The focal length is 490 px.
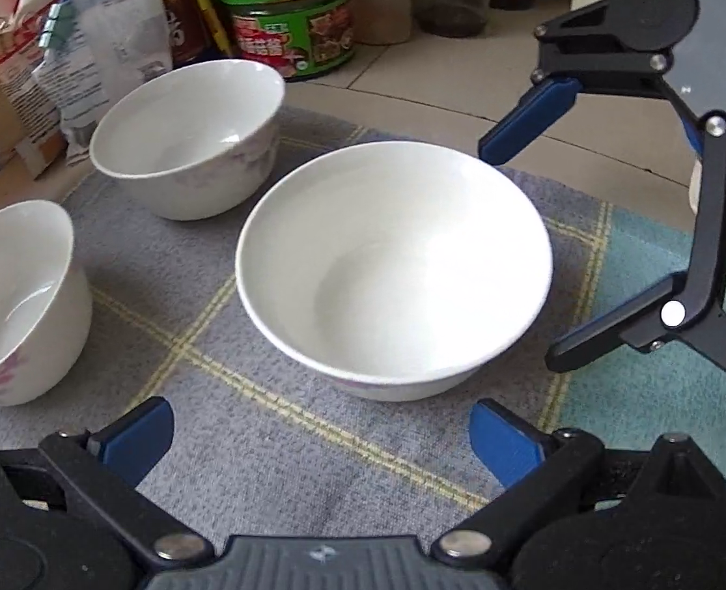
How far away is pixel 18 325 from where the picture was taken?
0.22 m

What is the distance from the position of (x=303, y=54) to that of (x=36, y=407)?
0.966 feet

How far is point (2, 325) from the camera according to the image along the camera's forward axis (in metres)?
0.22

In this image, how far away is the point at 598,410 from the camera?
182 millimetres

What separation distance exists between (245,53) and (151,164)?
135 mm

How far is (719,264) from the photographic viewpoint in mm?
112

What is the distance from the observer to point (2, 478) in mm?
66

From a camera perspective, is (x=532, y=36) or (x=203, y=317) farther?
(x=532, y=36)

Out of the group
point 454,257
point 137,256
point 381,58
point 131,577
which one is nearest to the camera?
point 131,577

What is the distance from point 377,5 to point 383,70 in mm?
64

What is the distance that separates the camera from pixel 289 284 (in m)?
0.19

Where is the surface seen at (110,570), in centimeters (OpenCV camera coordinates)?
(-3.1, 3.5, 4.8)

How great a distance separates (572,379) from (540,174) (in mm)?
131

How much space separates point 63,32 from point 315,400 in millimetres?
297

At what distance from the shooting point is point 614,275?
0.723 ft

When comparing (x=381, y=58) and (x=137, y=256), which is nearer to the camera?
(x=137, y=256)

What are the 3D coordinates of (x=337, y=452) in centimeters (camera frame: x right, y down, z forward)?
(-0.9, 6.1, 18.1)

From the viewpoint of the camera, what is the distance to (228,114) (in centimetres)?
28.1

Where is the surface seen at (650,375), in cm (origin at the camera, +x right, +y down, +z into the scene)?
(12.9, 3.6, 18.9)

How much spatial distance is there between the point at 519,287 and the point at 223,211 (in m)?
0.17

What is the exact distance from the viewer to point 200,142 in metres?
0.29

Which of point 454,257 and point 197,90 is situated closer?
point 454,257

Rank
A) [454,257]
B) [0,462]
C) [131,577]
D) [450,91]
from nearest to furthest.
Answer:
[131,577] → [0,462] → [454,257] → [450,91]
